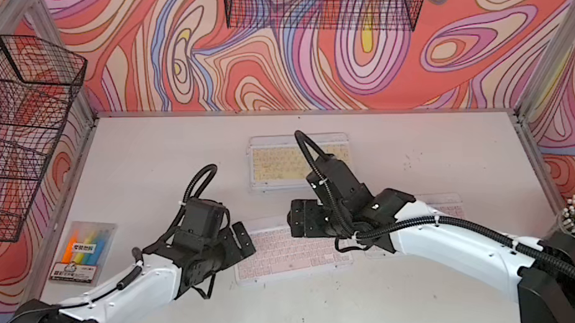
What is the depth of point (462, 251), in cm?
53.5
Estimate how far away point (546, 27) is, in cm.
106.7
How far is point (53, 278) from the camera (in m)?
0.917
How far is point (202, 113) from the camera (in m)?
1.258
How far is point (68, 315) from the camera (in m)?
0.469
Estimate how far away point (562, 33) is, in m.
1.060
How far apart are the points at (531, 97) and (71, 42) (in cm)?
117.3
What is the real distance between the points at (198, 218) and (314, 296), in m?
0.334
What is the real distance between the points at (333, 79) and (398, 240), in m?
0.668
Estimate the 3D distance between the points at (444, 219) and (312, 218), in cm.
26.8
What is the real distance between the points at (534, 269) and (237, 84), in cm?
87.2
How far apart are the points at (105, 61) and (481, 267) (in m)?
0.986
